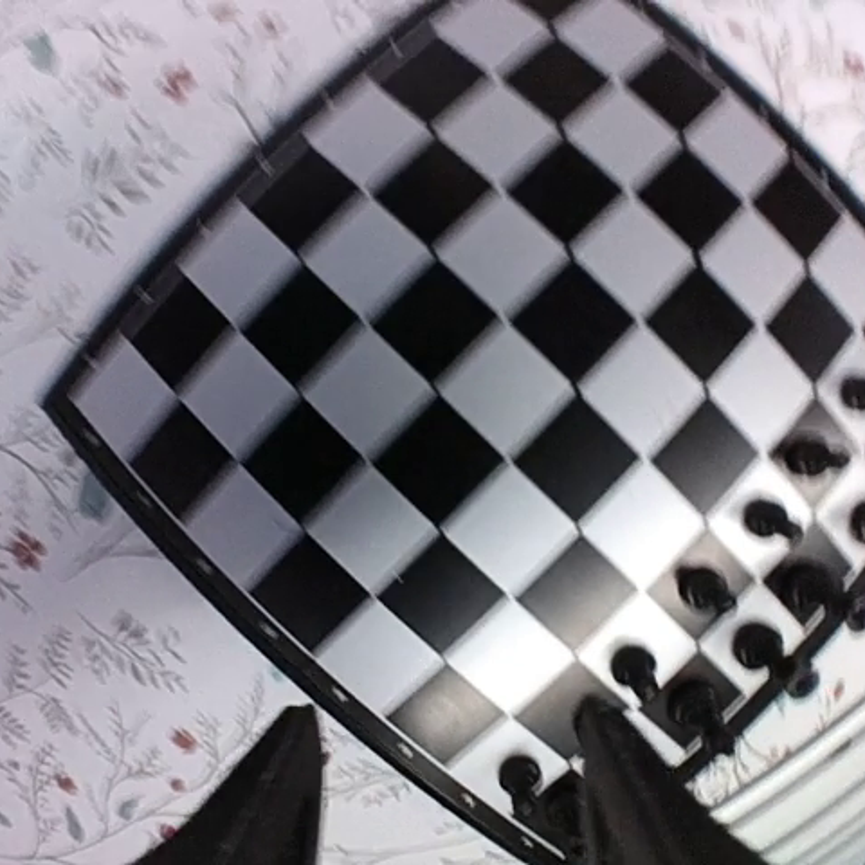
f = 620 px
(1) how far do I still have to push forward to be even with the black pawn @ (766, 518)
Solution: ~9.8 centimetres
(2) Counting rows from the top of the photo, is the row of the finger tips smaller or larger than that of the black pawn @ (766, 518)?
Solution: larger
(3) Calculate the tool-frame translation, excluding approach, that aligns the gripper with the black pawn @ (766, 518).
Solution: right: 10.8 centimetres and down: 2.5 centimetres
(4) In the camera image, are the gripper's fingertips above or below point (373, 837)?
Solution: above
